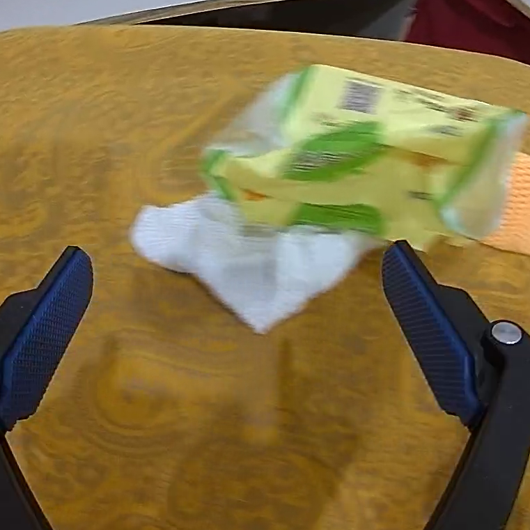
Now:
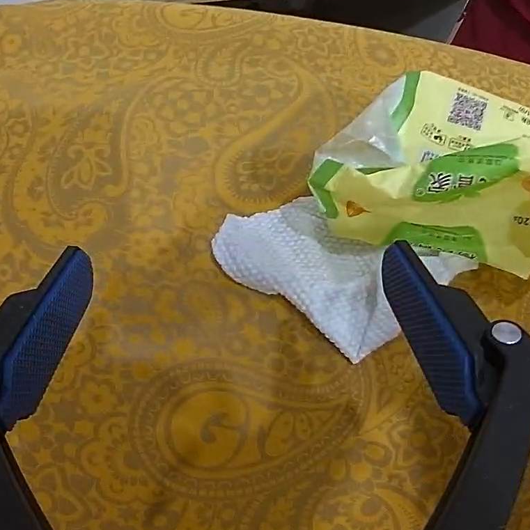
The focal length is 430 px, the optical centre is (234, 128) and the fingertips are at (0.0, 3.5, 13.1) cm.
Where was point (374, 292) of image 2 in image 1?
[271, 267]
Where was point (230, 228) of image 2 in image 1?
[147, 216]
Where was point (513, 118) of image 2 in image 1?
[406, 99]
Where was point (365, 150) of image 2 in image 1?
[252, 139]
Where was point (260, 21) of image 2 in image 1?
[188, 35]
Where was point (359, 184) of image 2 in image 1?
[243, 169]
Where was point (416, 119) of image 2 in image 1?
[307, 108]
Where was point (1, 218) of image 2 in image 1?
out of view
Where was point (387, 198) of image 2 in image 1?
[268, 180]
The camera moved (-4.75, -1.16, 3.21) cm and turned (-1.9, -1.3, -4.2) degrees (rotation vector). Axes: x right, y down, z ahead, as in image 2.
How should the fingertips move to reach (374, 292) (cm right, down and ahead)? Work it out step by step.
In image 1: (271, 267)
Lens distortion: too large to triangulate
Estimated depth ≈ 18.6 cm
Right of the camera ≈ 6.7 cm
Down from the camera ≈ 7.8 cm
From the fingertips = (right, down, depth) - fingertips = (6.7, 7.8, 18.6) - (0.0, 3.5, 13.1) = (6.7, 4.3, 5.5) cm
Between the fingers? no
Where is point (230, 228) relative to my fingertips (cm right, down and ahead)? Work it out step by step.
In image 1: (147, 216)
Lens distortion: small
Corrected for the turn = (147, 216) rotated by (1.9, 1.3, 4.2) degrees = (152, 195)
Disparity in x = 152 - 230 = -78 px
Pixels from centre = 152 - 234 = -82 px
Depth = (focal length · move right - pixels from centre · move ahead) / disparity = (430 · (-4.75) - (-82) · 3.21) / (-78) = (-2042.5 - (-263.22)) / (-78) = -1779.28 / (-78) = 22.8 cm
Right of the camera = (x - centre x) · depth / focal length = (230 - 234) · 22.8 / 430 = -0.2 cm
Down from the camera = (y - centre y) · depth / focal length = (228 - 128) · 22.8 / 430 = 5.3 cm
From the fingertips = (right, down, depth) - fingertips = (-0.2, 5.3, 22.8) - (0.0, 3.5, 13.1) = (-0.2, 1.8, 9.7) cm
Between the fingers? no
